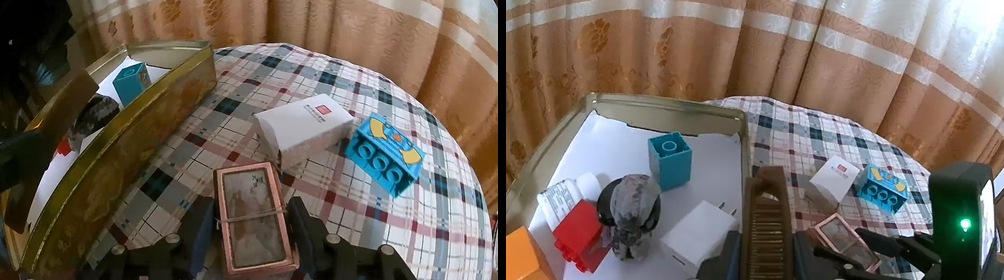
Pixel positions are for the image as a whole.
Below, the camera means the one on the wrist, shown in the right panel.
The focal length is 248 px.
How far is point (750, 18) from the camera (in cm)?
38.2
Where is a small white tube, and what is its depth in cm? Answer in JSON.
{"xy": [565, 195], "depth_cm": 14.2}
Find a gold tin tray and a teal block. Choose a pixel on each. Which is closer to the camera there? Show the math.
Gold tin tray: pixel (676, 106), depth: about 26.2 cm
Teal block: pixel (670, 161), depth: about 19.7 cm
Compare the depths: 19.7 < 26.2
Answer: teal block
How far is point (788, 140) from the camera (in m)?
0.351
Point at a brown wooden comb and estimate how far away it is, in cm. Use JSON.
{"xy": [767, 264], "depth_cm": 10.3}
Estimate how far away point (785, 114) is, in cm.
39.3
